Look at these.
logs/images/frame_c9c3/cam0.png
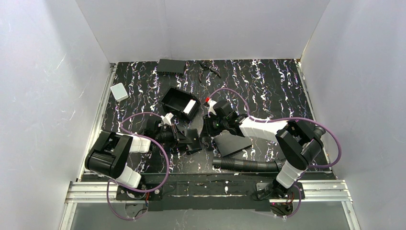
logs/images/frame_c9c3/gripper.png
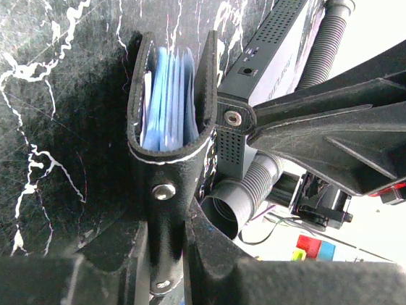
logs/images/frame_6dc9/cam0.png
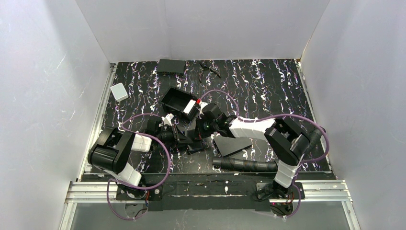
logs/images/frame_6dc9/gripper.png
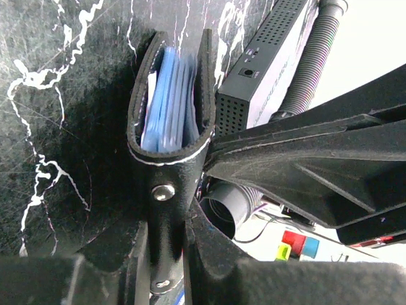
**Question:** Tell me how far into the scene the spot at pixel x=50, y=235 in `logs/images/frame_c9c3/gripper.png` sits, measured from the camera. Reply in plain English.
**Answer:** By my estimate, the spot at pixel x=50, y=235 in `logs/images/frame_c9c3/gripper.png` is 4.5 inches from the camera.

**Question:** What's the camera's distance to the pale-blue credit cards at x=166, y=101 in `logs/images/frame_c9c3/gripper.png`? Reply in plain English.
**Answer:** Along the camera's viewing axis, the pale-blue credit cards at x=166, y=101 in `logs/images/frame_c9c3/gripper.png` is 4.4 inches out.

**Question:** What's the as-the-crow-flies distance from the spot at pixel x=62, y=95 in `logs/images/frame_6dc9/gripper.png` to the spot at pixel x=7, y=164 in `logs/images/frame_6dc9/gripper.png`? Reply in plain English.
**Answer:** Going straight from the spot at pixel x=62, y=95 in `logs/images/frame_6dc9/gripper.png` to the spot at pixel x=7, y=164 in `logs/images/frame_6dc9/gripper.png` covers 1.0 inches.

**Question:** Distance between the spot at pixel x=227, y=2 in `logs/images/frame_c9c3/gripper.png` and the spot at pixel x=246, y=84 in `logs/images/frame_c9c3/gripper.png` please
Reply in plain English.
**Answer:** Between the spot at pixel x=227, y=2 in `logs/images/frame_c9c3/gripper.png` and the spot at pixel x=246, y=84 in `logs/images/frame_c9c3/gripper.png`, the distance is 2.2 inches.

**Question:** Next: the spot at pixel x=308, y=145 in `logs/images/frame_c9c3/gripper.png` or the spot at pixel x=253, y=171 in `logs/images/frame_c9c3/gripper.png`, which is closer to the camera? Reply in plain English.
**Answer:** Between the spot at pixel x=308, y=145 in `logs/images/frame_c9c3/gripper.png` and the spot at pixel x=253, y=171 in `logs/images/frame_c9c3/gripper.png`, the one that comes first in depth is the spot at pixel x=308, y=145 in `logs/images/frame_c9c3/gripper.png`.

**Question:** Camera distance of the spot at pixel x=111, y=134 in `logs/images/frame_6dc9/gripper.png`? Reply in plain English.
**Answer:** The camera sees the spot at pixel x=111, y=134 in `logs/images/frame_6dc9/gripper.png` at a depth of 4.8 inches.

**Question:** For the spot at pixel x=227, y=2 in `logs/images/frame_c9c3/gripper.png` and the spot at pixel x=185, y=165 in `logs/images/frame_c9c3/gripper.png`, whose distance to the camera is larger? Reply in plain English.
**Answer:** Given the spot at pixel x=227, y=2 in `logs/images/frame_c9c3/gripper.png` and the spot at pixel x=185, y=165 in `logs/images/frame_c9c3/gripper.png`, the farther one from the lens is the spot at pixel x=227, y=2 in `logs/images/frame_c9c3/gripper.png`.

